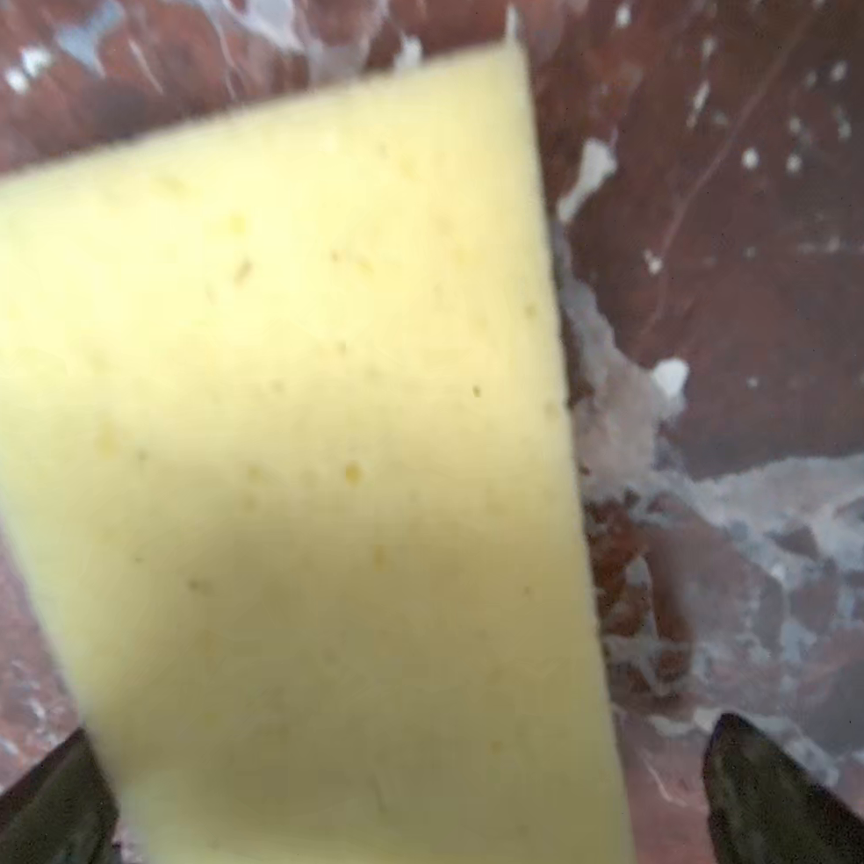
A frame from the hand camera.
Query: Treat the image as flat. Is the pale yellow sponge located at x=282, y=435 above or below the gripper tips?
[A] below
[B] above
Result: B
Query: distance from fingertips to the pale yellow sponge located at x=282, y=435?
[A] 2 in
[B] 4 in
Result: A
